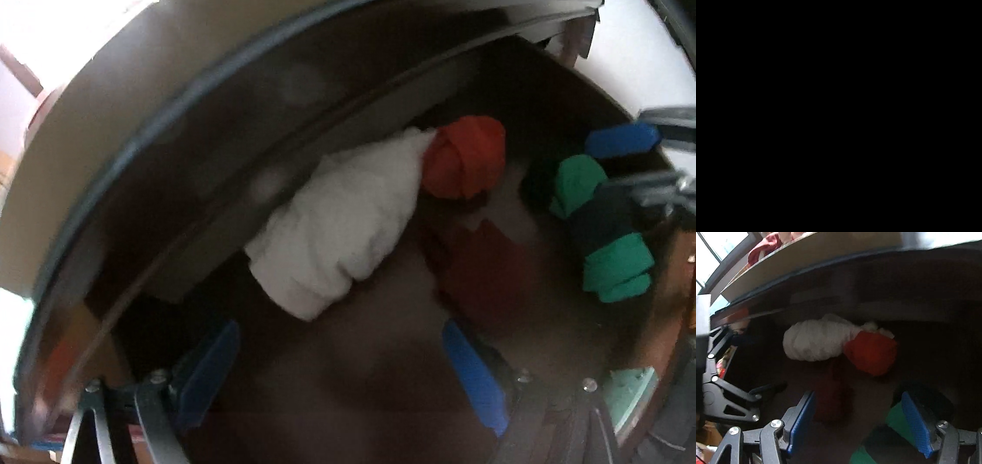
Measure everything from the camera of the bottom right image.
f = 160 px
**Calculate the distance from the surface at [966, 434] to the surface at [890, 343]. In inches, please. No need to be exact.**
6

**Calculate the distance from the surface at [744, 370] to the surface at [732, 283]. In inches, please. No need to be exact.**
7

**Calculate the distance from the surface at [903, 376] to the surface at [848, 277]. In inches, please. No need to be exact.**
6

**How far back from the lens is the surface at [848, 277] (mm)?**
126

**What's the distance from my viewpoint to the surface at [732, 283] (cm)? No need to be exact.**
19

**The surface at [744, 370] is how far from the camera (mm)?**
295

